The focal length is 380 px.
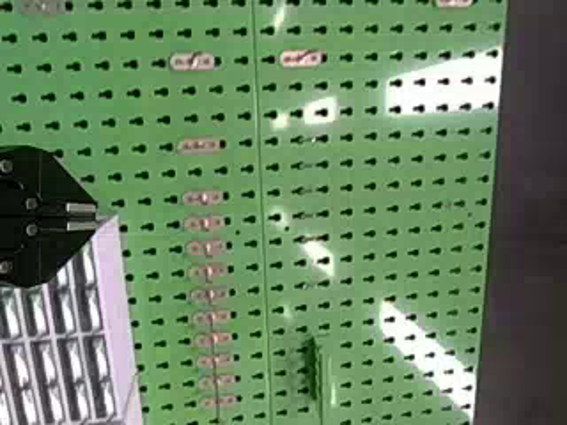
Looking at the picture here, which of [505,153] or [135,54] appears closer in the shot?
[135,54]

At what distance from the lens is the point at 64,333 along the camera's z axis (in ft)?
1.870

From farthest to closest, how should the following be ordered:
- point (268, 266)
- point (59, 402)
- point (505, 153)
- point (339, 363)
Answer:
point (505, 153), point (339, 363), point (268, 266), point (59, 402)

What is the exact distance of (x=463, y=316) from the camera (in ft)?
2.935

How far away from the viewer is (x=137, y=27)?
644 mm

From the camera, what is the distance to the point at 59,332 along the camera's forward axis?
56.8cm

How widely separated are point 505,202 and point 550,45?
0.347 m

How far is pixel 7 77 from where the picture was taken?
61.2 cm

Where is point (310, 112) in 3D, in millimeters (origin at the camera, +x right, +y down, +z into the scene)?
(50, -190, 736)

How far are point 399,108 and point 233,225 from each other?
0.404m

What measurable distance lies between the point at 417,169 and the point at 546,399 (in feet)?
2.586

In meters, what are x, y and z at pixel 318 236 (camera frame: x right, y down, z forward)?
(0.069, 0.050, 0.799)

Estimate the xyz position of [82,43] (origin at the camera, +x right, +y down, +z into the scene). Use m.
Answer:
(-0.349, -0.294, 0.630)

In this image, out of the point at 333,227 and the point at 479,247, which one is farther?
the point at 479,247

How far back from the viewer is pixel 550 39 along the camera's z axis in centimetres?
87.3

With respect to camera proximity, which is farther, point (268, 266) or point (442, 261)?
point (442, 261)

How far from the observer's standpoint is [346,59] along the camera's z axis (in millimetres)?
752

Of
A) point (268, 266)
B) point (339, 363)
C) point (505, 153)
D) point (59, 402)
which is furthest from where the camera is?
point (505, 153)

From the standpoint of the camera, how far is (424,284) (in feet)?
2.817

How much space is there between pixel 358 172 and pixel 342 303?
0.286m

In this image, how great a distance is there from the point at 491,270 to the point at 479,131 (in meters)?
0.357

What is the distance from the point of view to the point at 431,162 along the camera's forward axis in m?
0.807

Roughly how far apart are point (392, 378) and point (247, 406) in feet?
1.103
